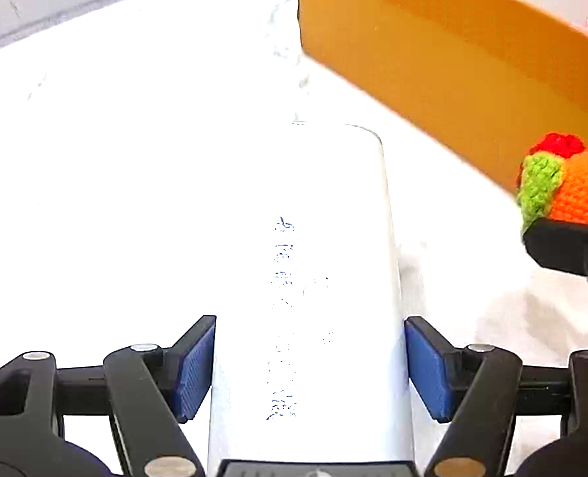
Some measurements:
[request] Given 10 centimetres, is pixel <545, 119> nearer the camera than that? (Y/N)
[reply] N
